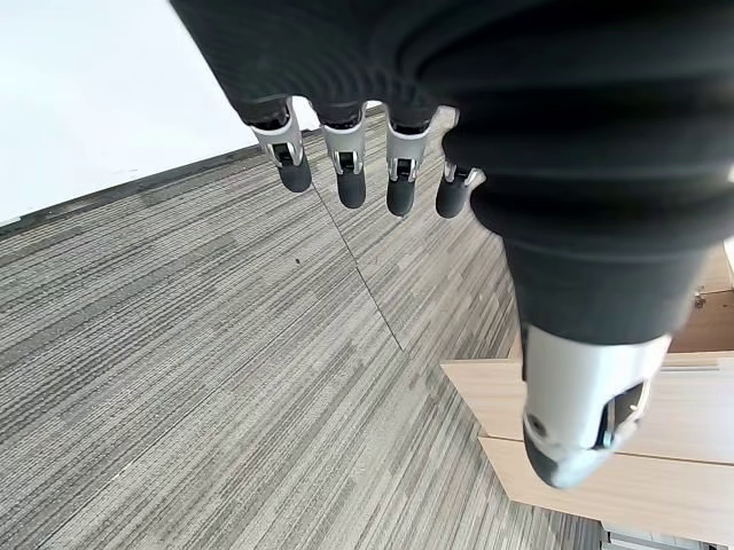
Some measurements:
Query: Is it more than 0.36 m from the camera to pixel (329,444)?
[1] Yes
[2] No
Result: 1
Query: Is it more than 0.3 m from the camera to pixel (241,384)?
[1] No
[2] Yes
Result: 2
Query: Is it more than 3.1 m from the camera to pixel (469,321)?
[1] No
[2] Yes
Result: 1
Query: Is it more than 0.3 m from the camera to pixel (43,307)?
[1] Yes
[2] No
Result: 1
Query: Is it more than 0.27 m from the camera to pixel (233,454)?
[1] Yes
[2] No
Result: 1
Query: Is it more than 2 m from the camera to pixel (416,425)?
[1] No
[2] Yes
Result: 1
